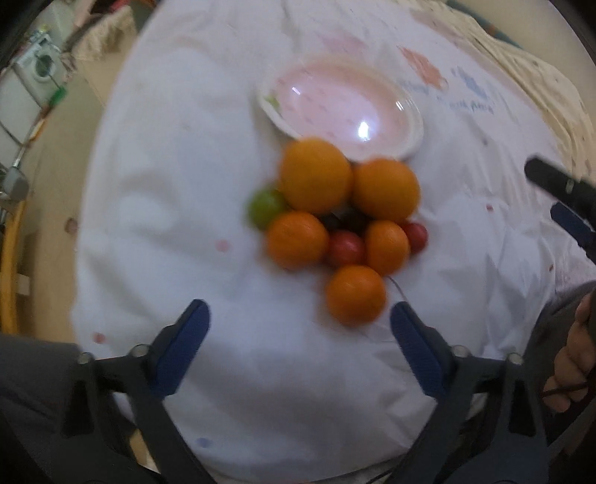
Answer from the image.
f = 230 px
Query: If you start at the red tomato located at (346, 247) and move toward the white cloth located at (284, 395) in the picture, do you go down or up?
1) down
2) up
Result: 1)
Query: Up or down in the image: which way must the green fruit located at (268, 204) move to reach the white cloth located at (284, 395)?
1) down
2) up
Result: 1)
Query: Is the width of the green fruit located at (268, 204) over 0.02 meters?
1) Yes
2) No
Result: 1)
